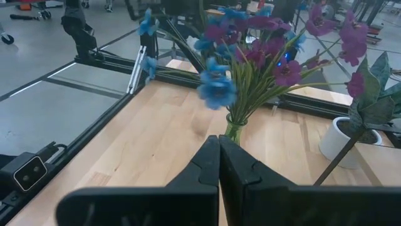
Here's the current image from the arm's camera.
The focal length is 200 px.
Of point (53, 52) and point (142, 182), the more distant from the viewpoint is point (53, 52).
Of point (50, 72) and point (117, 13), the one farther from the camera is point (117, 13).
Going straight from point (346, 173) to point (142, 182) covers 42.4 centimetres.
Straight-line distance, point (53, 52) to point (144, 49): 264.3 centimetres.
Depth-wise, of point (346, 173) and point (281, 131), the nearer is point (346, 173).
Seen from the camera, point (144, 49) lies at a depth of 60.9 centimetres.
